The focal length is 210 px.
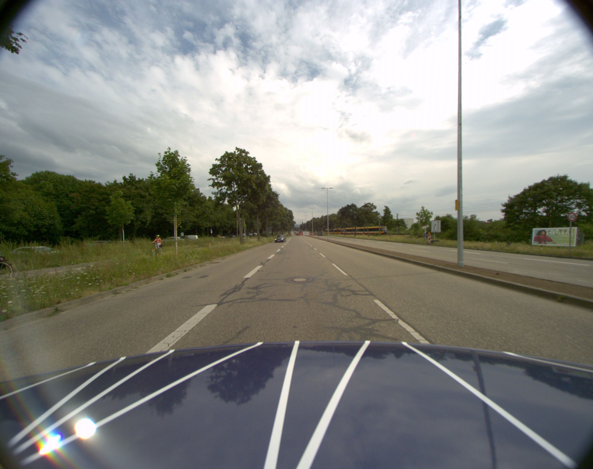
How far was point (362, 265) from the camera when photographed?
10.9 metres

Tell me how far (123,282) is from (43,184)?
9136 centimetres

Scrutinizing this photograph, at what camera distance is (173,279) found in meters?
8.60

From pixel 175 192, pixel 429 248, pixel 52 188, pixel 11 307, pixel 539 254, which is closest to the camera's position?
pixel 11 307

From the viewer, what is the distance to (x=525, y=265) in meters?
11.1

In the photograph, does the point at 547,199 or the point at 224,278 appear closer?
the point at 224,278

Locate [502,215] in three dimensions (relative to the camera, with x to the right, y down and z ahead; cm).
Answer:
(3893, -410, 3954)

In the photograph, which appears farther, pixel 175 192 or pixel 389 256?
pixel 389 256

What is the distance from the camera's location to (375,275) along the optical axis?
8440mm

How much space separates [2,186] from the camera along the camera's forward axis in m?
18.0

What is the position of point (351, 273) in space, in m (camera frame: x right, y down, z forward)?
(2.31, 1.58, 8.96)

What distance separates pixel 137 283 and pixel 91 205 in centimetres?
2990

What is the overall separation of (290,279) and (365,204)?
4963 centimetres

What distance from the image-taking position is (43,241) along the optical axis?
86.7ft

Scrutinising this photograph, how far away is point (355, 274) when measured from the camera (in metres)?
8.82

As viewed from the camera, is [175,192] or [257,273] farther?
[175,192]

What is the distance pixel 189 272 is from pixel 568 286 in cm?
1407

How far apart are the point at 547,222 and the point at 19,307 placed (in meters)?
58.7

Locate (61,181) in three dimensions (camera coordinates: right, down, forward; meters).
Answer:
(-70.67, -16.66, 62.33)

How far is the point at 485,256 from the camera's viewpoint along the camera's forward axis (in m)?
15.9

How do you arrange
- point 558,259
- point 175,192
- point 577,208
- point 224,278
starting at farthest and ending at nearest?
point 577,208 > point 558,259 > point 175,192 > point 224,278

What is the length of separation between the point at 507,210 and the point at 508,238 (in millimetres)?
5108

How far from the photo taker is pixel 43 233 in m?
26.3
